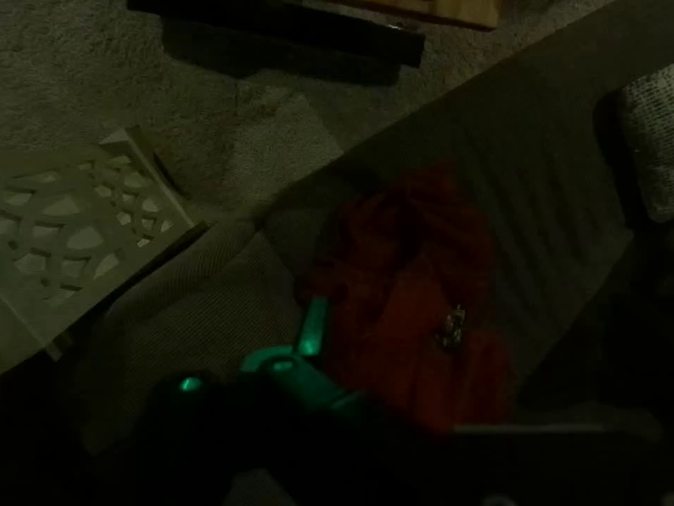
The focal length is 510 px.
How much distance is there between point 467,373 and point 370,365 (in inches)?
7.08

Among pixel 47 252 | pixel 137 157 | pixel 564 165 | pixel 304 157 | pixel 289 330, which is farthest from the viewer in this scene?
pixel 304 157

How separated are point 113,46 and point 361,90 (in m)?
0.57

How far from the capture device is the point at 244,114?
1.26 meters

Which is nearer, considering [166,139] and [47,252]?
[47,252]

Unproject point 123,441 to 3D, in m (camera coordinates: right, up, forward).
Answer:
(-0.276, -0.246, 0.692)

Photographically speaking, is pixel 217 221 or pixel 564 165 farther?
pixel 217 221

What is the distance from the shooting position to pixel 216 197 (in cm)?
131.4

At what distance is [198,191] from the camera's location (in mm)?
1308

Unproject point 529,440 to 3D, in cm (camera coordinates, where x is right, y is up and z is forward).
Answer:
(3.7, -3.6, 9.6)

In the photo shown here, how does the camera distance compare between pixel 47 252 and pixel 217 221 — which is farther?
pixel 217 221

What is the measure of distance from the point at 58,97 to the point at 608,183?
121.0 centimetres

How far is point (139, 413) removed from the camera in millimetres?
704

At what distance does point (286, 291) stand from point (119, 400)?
0.959ft

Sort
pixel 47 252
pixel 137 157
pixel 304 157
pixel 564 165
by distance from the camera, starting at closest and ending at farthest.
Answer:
pixel 47 252
pixel 564 165
pixel 137 157
pixel 304 157

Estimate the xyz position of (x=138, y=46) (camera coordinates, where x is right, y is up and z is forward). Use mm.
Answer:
(-451, 474, 1219)

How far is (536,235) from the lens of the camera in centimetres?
91.9

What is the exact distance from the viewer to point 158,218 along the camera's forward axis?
1.09 m

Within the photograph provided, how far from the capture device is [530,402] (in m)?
0.95

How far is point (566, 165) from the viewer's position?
34.70 inches

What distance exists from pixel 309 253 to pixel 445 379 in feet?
1.05

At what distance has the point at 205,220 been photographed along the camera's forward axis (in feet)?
4.32

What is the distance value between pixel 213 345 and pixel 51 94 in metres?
0.87
